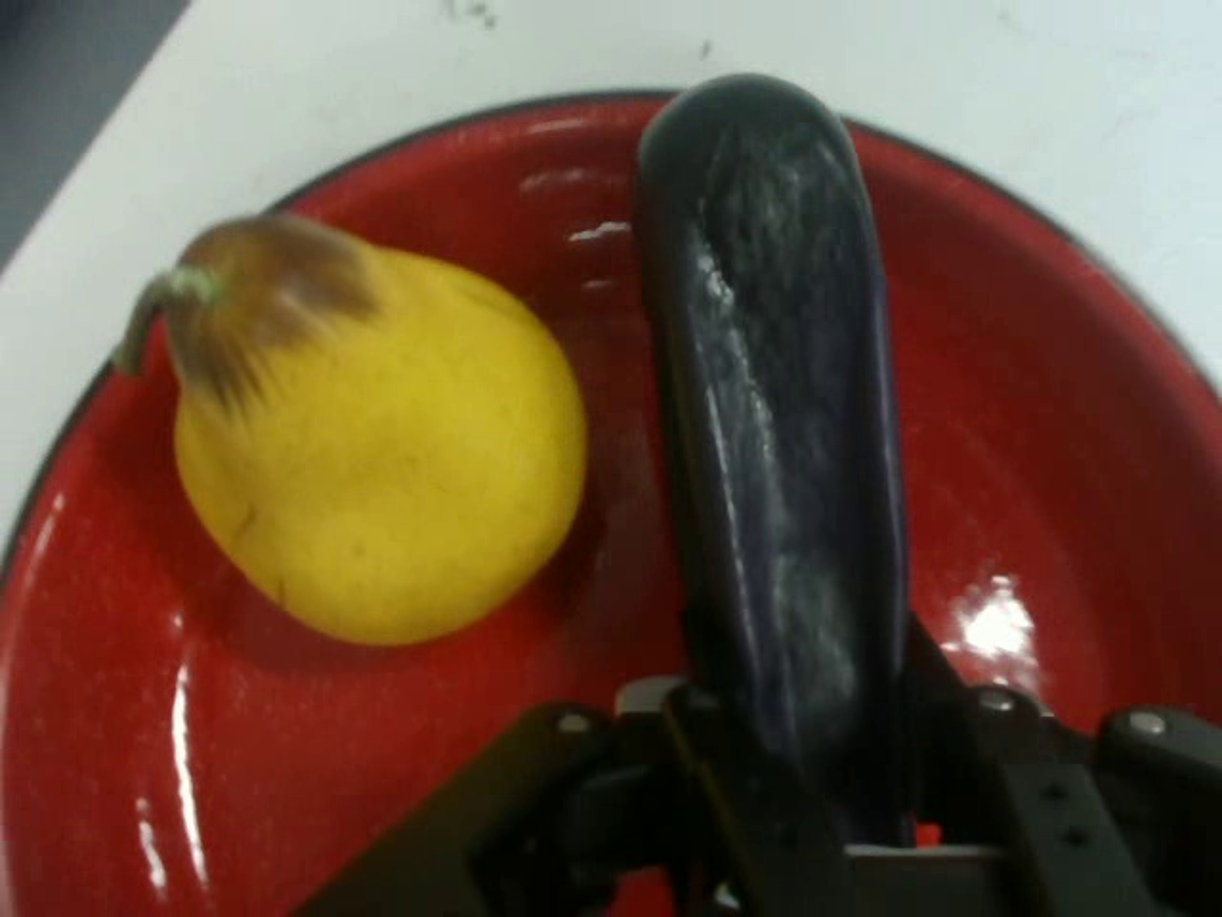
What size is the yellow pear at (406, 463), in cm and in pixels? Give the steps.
Physical span ≈ 8.4 cm
Opposite edges: (193, 241), (524, 586)
Apparent span = √((524 − 193)² + (586 − 241)²) = 478 px
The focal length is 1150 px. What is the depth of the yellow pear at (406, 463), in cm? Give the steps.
Distance from the camera = focal length × physical span / apparent span = 1150 × 8.4 / 478 = 20.2 cm
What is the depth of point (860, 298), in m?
0.157
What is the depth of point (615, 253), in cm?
25.1
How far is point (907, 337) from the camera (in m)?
0.246
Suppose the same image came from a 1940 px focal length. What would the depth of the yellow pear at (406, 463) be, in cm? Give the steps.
Distance from the camera = focal length × physical span / apparent span = 1940 × 8.4 / 478 = 34.1 cm
